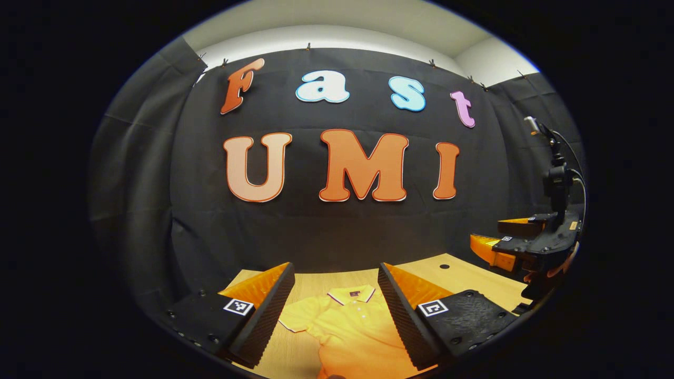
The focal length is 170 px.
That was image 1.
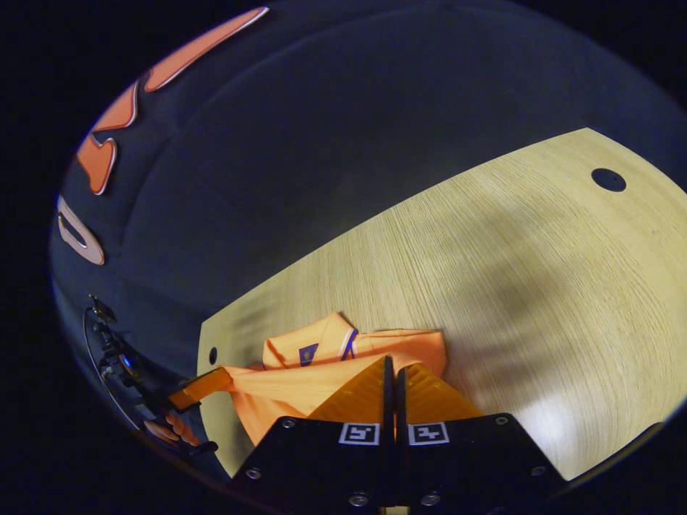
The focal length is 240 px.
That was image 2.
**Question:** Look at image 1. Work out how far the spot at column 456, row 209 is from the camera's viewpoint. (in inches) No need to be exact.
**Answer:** 28 inches

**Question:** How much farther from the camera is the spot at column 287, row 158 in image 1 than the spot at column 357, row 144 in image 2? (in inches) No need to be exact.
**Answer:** 16 inches

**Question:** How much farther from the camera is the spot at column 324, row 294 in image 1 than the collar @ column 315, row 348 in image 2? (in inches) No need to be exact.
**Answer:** 10 inches

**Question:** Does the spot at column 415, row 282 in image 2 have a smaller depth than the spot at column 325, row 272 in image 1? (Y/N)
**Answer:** Y

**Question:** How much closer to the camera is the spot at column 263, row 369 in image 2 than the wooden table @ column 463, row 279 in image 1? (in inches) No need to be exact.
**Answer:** 7 inches

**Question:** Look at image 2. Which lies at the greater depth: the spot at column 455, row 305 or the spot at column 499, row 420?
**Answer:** the spot at column 455, row 305

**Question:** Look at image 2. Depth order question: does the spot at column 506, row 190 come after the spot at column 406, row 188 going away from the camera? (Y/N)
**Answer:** N

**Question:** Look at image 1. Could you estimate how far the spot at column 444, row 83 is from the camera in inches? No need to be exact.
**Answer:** 27 inches

